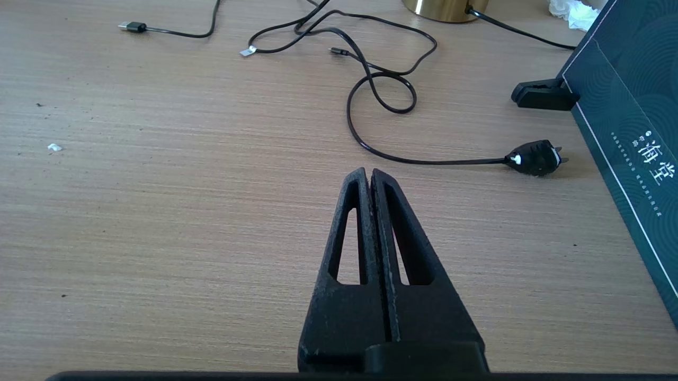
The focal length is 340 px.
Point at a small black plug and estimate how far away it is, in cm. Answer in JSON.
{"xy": [535, 159], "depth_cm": 29.0}
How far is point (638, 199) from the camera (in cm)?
26.8
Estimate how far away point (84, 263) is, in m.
0.239
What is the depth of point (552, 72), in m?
0.392
